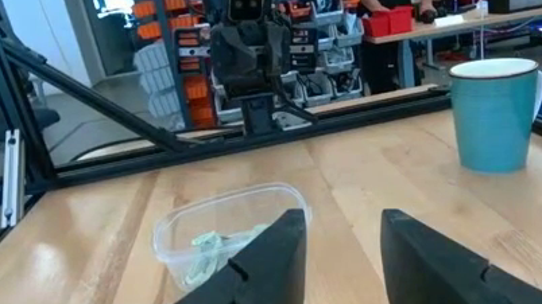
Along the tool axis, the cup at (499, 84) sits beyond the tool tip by 367 millimetres.
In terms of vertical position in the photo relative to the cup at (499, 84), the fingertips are further down.
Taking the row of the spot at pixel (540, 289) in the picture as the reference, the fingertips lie above it.
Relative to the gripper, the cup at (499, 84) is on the right.
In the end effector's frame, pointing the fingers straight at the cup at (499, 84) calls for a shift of 204 millimetres right and 41 millimetres down.
